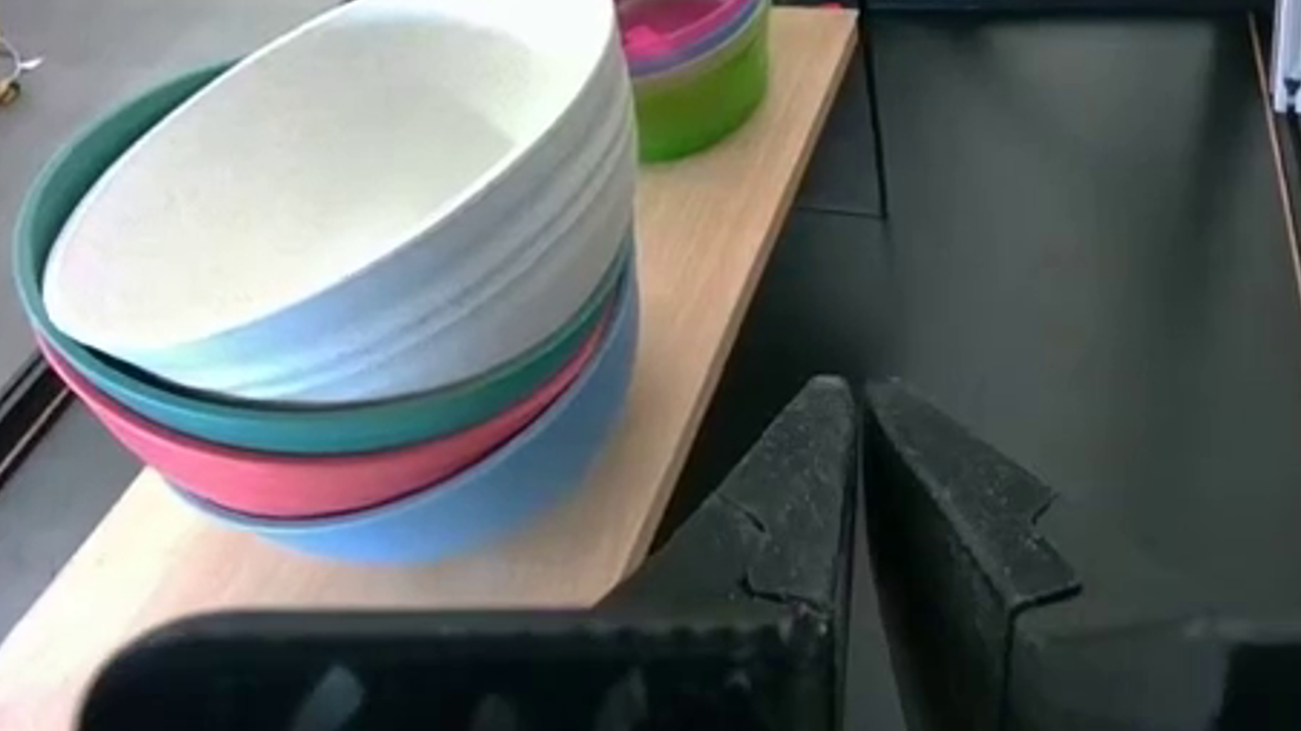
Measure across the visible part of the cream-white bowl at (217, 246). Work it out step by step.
Actual size ≈ 13.2 cm
Edge pixels: (46, 309), (628, 115)
Size in pixels = √((628 - 46)² + (309 - 115)²) = 613 px
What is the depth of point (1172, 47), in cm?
62.0
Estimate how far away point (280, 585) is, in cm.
29.3
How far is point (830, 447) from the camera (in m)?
0.084
